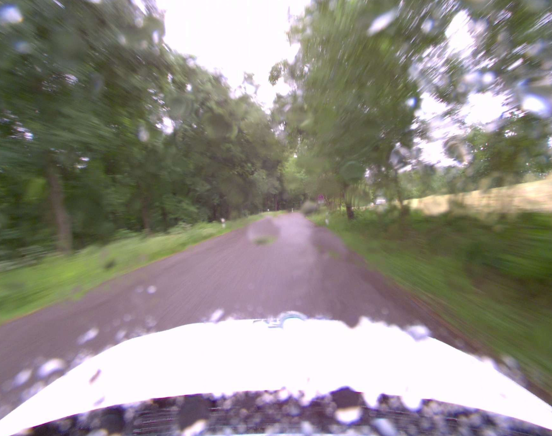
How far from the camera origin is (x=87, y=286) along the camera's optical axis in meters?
6.63

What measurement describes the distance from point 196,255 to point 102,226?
30.9 ft

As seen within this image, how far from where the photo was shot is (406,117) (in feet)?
27.2

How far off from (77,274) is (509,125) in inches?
614

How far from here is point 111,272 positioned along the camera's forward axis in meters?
8.15

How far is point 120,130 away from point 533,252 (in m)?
16.3

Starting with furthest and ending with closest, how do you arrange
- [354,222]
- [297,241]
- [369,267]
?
[354,222] > [297,241] > [369,267]

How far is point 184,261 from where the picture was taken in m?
9.05

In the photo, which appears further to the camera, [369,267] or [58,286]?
[369,267]

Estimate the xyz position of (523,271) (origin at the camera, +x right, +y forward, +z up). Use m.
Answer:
(3.74, 4.77, -0.80)

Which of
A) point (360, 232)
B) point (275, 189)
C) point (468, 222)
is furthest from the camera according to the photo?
point (275, 189)

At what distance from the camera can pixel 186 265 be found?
8.21 meters

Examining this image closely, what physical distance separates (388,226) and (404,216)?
840mm

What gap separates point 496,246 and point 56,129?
1375 centimetres

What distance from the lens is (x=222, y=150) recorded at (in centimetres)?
2510

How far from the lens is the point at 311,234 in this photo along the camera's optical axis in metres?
15.6

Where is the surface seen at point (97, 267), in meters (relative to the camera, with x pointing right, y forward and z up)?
(-4.46, 7.82, -1.21)

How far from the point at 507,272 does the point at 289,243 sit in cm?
753

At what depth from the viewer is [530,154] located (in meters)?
10.1

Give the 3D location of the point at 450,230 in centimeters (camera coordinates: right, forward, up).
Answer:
(584, 1047, -39)

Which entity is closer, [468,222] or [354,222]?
[468,222]

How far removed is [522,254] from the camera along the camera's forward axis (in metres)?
5.15

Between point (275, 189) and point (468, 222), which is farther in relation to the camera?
point (275, 189)
